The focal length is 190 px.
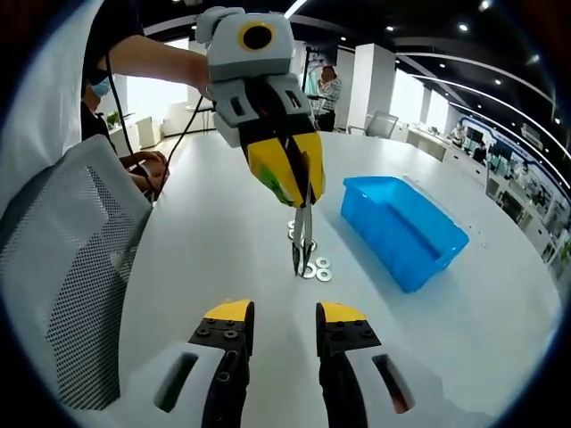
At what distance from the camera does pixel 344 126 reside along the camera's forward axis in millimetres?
4096

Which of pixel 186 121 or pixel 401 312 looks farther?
pixel 186 121

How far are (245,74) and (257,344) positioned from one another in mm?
222

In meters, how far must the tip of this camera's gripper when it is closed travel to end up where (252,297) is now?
0.046

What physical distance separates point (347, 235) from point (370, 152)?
0.481 m

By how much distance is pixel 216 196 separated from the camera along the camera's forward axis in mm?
282

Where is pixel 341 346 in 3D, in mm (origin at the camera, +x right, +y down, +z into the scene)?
(23, 53, 62)

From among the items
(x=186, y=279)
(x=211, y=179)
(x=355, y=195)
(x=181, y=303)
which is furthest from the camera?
(x=211, y=179)

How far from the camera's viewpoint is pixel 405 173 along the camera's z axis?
454 mm

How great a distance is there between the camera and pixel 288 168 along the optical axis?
0.112m

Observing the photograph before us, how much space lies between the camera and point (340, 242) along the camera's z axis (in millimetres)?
221

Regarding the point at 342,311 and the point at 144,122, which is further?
the point at 144,122

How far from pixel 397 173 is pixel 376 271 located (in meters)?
0.377

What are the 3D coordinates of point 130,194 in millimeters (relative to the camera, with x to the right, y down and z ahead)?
(-235, -35, 211)

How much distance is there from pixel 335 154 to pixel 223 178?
12.66 inches

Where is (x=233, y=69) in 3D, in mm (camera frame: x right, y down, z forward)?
(-44, -123, 116)

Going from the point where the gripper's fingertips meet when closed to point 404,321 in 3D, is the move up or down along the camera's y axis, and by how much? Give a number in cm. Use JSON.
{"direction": "down", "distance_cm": 3.7}

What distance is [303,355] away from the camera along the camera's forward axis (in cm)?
11.6

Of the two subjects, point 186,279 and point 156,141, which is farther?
point 156,141

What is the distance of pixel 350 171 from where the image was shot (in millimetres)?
404

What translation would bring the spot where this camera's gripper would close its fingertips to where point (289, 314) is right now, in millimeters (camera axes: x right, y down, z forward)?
(-2, 19, 19)

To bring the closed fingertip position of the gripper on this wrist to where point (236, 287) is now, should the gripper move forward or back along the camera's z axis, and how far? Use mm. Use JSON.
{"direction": "forward", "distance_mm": 36}

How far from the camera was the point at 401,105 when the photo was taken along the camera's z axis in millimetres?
3610

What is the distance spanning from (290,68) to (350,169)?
31.7 cm

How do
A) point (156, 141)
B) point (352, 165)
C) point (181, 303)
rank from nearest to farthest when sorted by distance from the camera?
1. point (181, 303)
2. point (352, 165)
3. point (156, 141)

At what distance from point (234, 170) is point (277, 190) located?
0.279m

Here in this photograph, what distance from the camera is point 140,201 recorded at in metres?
0.230
